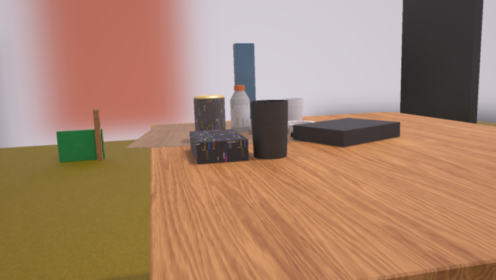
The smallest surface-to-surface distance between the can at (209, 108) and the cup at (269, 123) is 0.17 m.
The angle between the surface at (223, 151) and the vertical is 0 degrees.
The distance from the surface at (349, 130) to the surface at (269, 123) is 0.21 m.
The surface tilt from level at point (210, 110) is 90 degrees.
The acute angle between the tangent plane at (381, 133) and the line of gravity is 0 degrees.
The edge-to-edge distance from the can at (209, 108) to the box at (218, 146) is 0.07 m.
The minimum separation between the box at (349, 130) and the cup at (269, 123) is 0.13 m.
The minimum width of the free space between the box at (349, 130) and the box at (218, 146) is 0.16 m.
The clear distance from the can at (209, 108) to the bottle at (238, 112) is 0.11 m.
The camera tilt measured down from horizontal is 9 degrees.
